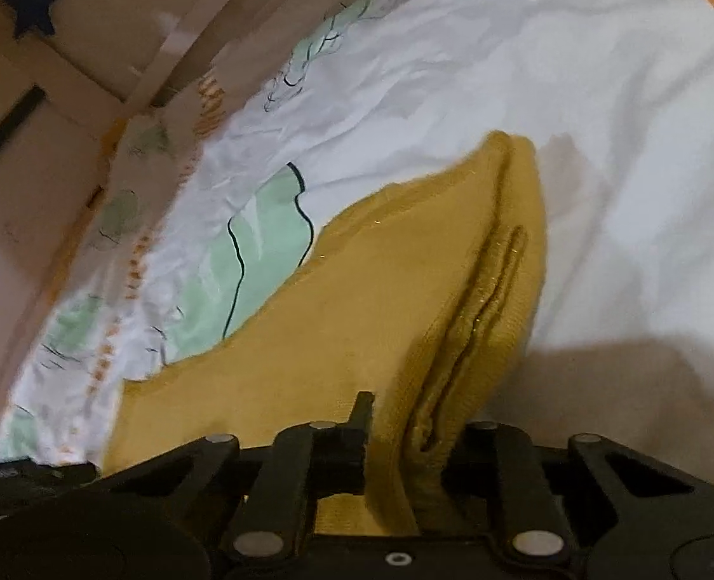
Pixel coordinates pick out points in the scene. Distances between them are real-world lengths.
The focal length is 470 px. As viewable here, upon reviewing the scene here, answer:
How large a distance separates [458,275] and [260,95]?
707mm

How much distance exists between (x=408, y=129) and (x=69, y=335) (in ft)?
2.516

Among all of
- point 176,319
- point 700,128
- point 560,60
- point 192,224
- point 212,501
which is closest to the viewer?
point 212,501

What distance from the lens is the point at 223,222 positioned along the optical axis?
1.559 feet

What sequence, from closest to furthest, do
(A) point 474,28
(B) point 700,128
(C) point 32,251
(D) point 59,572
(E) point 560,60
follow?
1. (D) point 59,572
2. (B) point 700,128
3. (E) point 560,60
4. (A) point 474,28
5. (C) point 32,251

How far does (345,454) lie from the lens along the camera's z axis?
0.094 m

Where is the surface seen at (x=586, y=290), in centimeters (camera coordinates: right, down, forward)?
(6.5, 0.0, 12.5)

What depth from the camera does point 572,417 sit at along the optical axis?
0.363 feet

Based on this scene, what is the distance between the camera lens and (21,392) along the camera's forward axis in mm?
683

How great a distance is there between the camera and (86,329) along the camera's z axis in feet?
2.463

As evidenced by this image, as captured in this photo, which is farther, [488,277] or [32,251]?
[32,251]

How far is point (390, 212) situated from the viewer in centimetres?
18.5

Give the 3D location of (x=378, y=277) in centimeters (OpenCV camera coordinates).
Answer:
(0.8, -0.4, 16.6)

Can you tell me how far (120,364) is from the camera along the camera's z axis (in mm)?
522

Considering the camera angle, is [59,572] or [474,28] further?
[474,28]

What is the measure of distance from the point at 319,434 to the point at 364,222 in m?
0.128

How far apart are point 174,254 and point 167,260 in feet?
0.060

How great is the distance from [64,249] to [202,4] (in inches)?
26.42

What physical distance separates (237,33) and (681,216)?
1.118m

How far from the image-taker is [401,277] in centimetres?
15.6

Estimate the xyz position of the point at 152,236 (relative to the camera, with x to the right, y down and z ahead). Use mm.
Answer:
(-349, -90, 749)

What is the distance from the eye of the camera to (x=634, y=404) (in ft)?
0.323
